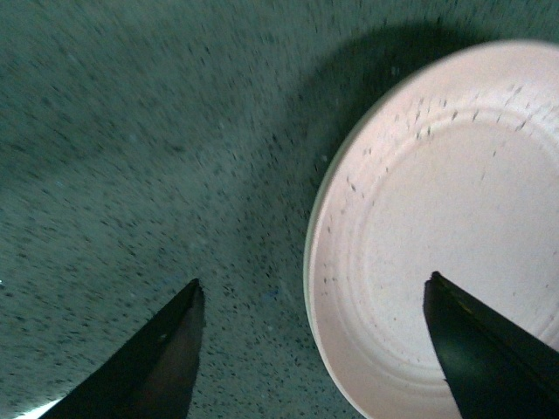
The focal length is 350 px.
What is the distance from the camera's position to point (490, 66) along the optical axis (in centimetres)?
17.4

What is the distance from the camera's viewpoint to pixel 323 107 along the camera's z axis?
19.5 cm

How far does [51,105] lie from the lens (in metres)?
0.167

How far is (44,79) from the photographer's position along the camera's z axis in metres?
0.165

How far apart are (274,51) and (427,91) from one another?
0.269 feet

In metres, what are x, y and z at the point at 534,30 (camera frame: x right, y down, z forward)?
(0.159, -0.115, 0.216)

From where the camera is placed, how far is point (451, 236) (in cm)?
21.4

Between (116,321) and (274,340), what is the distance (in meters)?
0.089

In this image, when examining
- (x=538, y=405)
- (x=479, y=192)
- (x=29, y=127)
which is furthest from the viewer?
(x=479, y=192)

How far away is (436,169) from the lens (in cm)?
20.5

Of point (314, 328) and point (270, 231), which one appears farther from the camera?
point (270, 231)

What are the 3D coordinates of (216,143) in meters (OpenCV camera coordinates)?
(-0.033, -0.038, 0.186)

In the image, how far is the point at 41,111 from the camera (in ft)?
0.545

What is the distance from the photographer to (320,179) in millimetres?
199

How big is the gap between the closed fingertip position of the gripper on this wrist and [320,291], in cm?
9.7

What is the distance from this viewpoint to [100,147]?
0.174 meters

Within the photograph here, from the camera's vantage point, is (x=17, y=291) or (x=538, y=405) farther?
(x=17, y=291)

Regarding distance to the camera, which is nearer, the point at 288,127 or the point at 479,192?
the point at 288,127

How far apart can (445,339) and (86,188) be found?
0.170 meters

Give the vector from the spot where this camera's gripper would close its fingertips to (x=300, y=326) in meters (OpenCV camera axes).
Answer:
(0.004, 0.045, 0.107)

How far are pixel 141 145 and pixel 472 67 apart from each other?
171 millimetres

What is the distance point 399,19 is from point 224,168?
132mm

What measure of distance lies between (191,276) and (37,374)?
0.303ft

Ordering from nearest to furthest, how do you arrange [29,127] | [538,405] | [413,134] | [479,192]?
1. [538,405]
2. [29,127]
3. [413,134]
4. [479,192]

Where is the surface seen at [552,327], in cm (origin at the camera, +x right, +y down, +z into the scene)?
(19.0, 7.9, 24.0)

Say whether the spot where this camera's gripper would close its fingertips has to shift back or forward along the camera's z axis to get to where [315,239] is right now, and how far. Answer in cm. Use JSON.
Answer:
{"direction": "forward", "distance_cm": 6.6}

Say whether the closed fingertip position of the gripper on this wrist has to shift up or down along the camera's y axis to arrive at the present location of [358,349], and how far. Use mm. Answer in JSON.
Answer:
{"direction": "down", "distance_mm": 58}
